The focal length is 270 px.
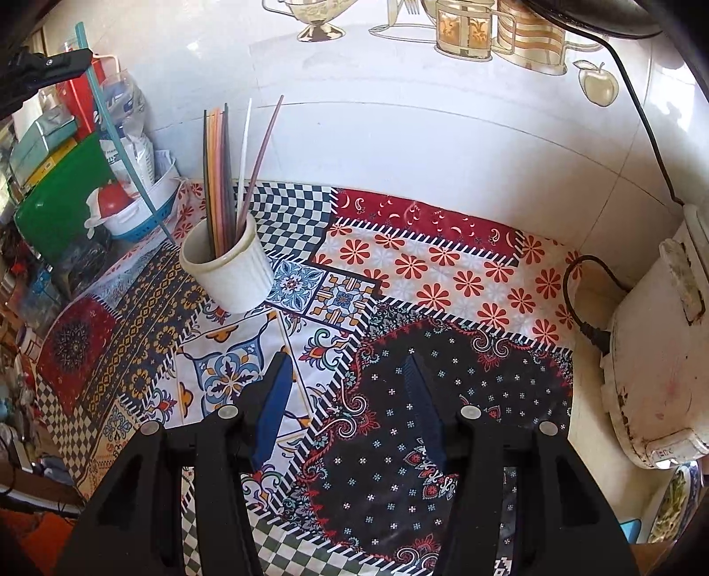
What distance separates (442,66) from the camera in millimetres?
182

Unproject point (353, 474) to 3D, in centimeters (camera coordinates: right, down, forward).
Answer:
(0.6, 16.1, 20.4)

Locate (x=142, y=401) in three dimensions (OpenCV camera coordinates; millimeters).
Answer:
(-256, 136, 252)

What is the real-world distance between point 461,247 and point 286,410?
0.27m

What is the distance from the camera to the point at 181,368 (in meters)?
0.28

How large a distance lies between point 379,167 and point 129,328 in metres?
0.42

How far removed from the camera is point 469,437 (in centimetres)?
6.5

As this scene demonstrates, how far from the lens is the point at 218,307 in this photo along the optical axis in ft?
1.06

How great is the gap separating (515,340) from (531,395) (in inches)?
2.54

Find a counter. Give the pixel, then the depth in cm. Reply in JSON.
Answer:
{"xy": [443, 275], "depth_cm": 30.9}

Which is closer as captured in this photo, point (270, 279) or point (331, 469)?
point (331, 469)

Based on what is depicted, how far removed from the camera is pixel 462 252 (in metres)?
0.32

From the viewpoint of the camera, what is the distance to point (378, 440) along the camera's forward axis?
0.22m

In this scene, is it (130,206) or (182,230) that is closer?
(130,206)

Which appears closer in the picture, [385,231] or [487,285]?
[487,285]

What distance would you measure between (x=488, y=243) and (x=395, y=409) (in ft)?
0.73

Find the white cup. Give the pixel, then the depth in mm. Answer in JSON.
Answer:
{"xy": [228, 266], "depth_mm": 245}

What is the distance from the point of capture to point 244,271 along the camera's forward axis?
0.27 m

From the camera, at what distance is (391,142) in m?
0.28
